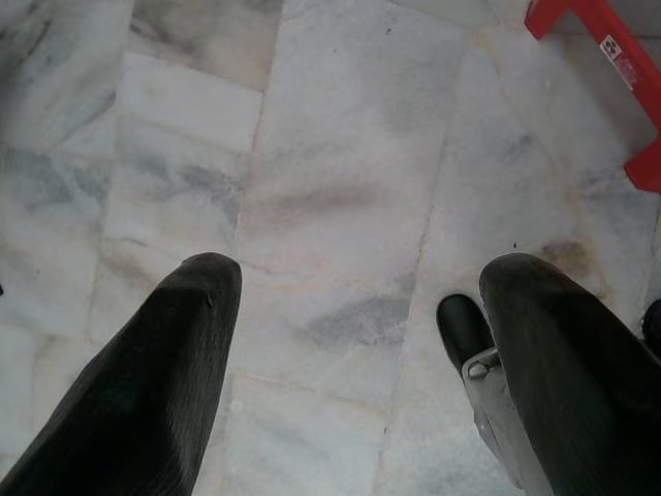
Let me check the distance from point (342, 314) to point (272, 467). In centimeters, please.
28.9 cm
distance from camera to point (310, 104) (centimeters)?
71.9 cm
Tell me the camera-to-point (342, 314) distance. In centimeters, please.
69.4 cm
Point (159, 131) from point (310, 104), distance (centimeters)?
29.5 cm
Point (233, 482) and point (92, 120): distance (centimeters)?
73.4 cm
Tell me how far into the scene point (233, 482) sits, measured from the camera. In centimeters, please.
72.8 cm
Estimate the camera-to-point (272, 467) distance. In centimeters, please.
71.4 cm
